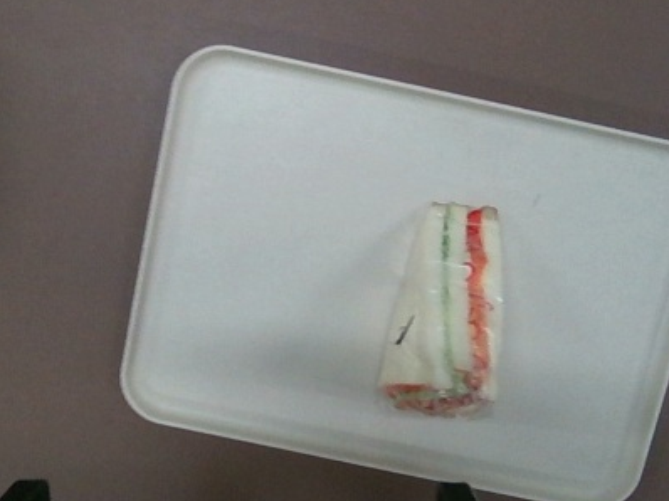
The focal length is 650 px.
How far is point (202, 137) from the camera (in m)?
0.445
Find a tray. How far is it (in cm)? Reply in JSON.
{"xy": [259, 256], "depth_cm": 45.4}
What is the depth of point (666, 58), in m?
0.432
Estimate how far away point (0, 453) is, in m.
0.479
